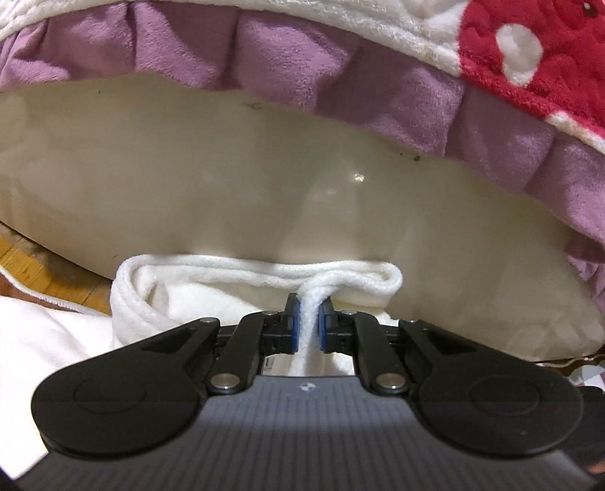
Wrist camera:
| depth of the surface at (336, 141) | 14.5 cm |
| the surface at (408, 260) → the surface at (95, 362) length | 18.8 cm |
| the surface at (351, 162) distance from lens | 15.3 cm |
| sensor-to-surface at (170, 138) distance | 14.4 cm |
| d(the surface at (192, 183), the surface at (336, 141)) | 8.9 cm |
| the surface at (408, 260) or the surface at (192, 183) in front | The surface at (192, 183) |
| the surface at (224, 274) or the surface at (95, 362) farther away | The surface at (224, 274) |
